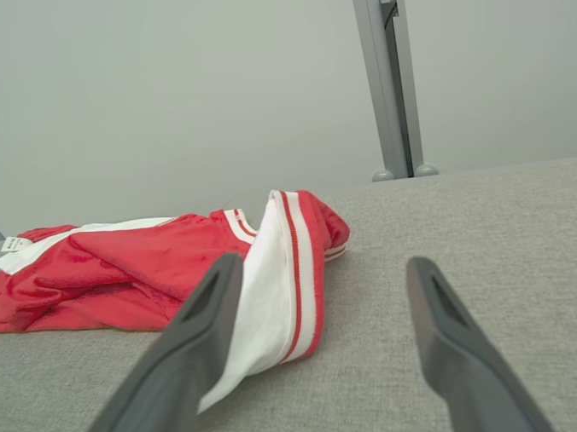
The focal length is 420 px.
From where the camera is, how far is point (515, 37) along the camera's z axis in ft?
1.75

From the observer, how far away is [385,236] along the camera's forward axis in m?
0.30

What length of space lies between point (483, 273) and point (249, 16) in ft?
1.75

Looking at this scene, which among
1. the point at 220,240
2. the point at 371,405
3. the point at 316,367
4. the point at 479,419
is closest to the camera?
the point at 479,419

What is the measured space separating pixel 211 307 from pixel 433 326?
4.6 centimetres

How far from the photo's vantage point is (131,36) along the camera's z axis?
27.35 inches

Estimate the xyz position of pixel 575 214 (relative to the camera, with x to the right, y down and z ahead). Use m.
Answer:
(0.190, -0.002, 0.259)

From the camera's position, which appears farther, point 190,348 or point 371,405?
point 371,405

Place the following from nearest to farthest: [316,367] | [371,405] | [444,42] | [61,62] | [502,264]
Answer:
1. [371,405]
2. [316,367]
3. [502,264]
4. [444,42]
5. [61,62]

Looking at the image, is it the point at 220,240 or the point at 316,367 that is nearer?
the point at 316,367

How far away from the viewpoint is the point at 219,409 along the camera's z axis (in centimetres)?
20.6

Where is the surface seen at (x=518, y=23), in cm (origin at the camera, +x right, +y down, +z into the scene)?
(29.5, -24.9, 52.3)

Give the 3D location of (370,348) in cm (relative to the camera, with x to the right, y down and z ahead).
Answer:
(4.2, 6.9, 20.8)

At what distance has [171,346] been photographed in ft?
0.25

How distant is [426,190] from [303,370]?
0.688 ft

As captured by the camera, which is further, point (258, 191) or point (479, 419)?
point (258, 191)

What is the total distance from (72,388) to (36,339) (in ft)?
0.27

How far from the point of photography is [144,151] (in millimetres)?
799

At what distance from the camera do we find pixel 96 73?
2.447 ft

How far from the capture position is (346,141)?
0.68m

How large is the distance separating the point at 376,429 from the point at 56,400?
0.628ft

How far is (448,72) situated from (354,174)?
21.2 centimetres

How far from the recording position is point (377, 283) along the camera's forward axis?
252 mm
